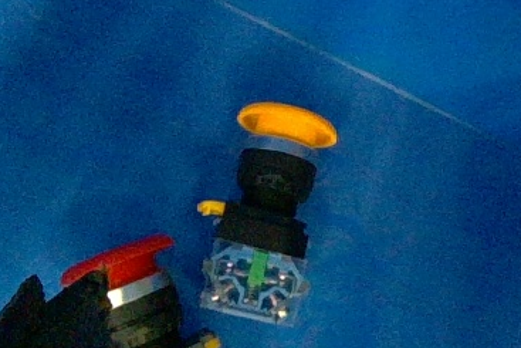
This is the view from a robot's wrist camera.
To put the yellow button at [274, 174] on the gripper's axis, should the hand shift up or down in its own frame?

down

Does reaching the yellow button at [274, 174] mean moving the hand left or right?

left

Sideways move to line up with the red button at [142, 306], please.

left by 2.4 inches

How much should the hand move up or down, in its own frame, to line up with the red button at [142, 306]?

down by 2.5 inches

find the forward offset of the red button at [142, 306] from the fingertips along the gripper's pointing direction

2.4 inches

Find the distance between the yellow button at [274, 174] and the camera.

8.2 inches

